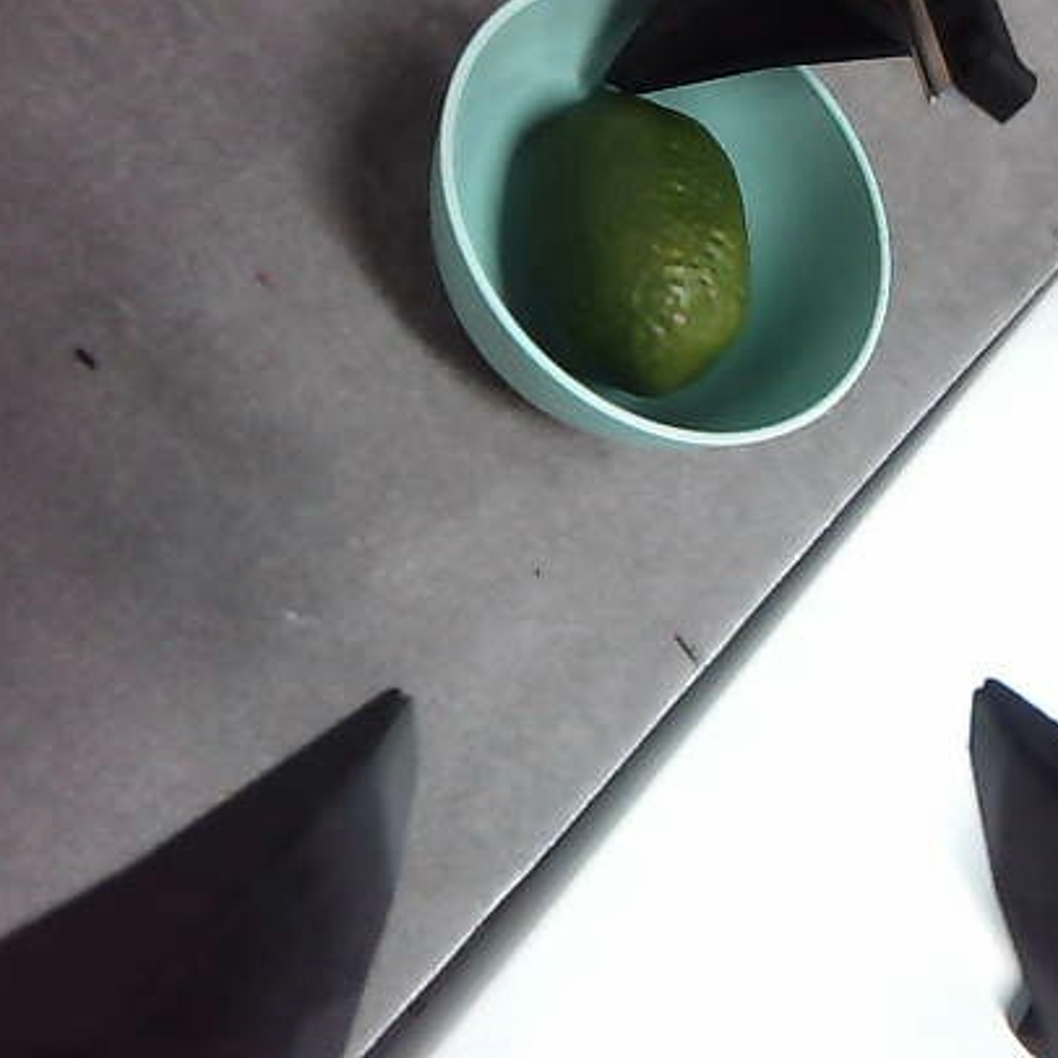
Test: the avocado width greater than 0.042 m? Reply YES or NO.
Answer: YES
What is the Euclidean distance between the bowl seen at (848, 368) and the avocado seen at (634, 238) in metres? Digits only.
Answer: 0.059
What distance is the avocado from the camera at in metres? Digits only.
Answer: 0.278
